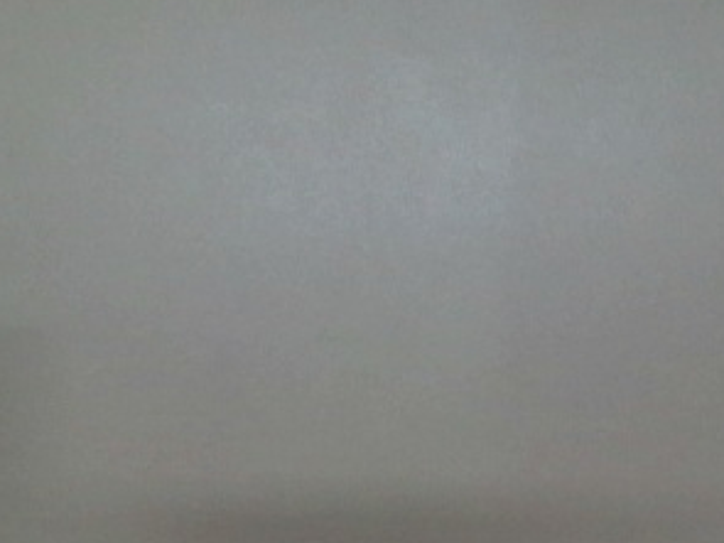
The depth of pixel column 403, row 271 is 561mm.
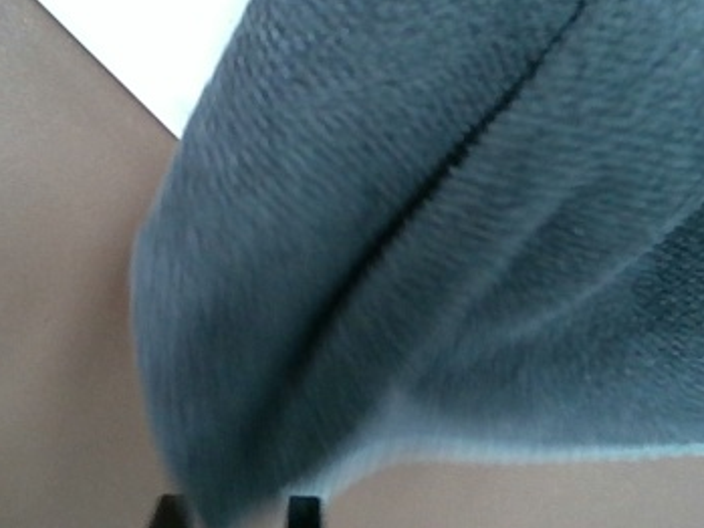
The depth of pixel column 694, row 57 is 115mm.
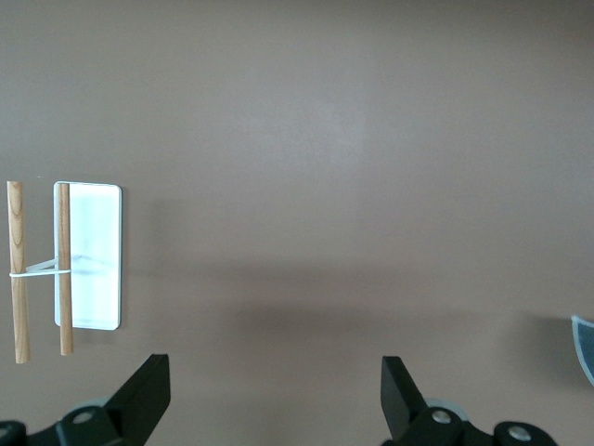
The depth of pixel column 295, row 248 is 576mm.
